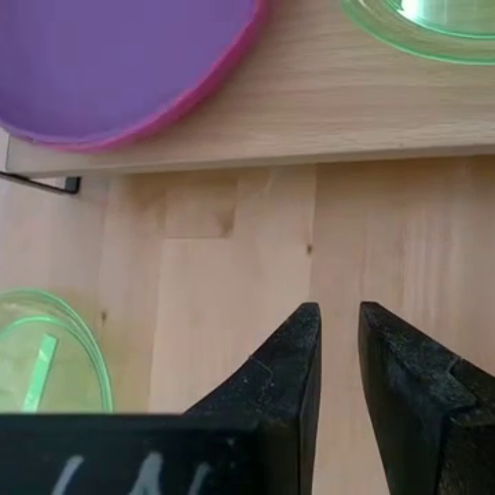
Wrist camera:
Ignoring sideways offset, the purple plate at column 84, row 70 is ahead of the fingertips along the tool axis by 14.6 cm.
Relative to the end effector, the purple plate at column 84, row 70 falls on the left.
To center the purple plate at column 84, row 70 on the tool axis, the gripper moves 12.1 cm to the left and 6.5 cm up.
